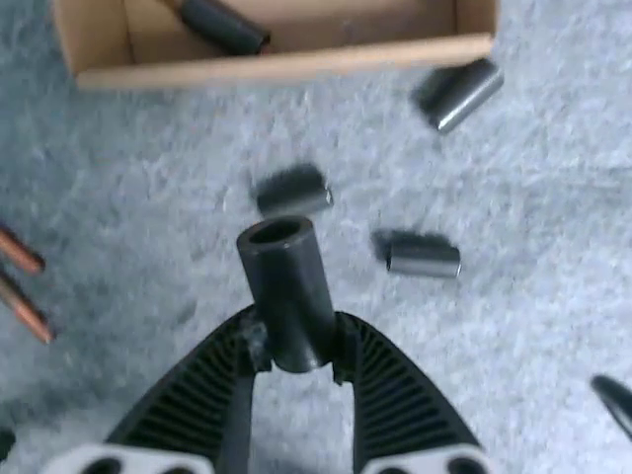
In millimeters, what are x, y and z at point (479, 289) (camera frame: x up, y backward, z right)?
(-28, -235, 81)

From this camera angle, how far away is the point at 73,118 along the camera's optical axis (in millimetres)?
219

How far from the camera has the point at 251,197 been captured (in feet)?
0.74

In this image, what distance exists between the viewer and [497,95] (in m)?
0.21

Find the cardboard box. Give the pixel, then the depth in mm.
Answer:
[277,61], 160 mm

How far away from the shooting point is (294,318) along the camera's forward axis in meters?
0.11

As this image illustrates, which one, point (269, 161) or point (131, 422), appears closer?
point (131, 422)

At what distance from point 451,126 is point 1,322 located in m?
0.26

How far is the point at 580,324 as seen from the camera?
0.24 m

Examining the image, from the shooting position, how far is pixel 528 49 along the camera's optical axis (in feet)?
0.68

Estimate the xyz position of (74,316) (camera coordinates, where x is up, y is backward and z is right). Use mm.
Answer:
(-43, -245, -138)

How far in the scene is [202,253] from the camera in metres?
0.23

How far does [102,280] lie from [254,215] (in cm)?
9.1

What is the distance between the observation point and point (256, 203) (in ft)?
0.74

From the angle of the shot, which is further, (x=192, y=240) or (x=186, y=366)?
(x=192, y=240)

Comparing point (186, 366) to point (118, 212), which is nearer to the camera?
point (186, 366)

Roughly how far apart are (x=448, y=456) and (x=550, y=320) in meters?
0.19

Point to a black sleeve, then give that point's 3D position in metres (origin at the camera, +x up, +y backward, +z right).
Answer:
(287, 291), at (-0.013, -0.105, -0.009)

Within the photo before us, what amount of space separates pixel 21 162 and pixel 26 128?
0.68 inches
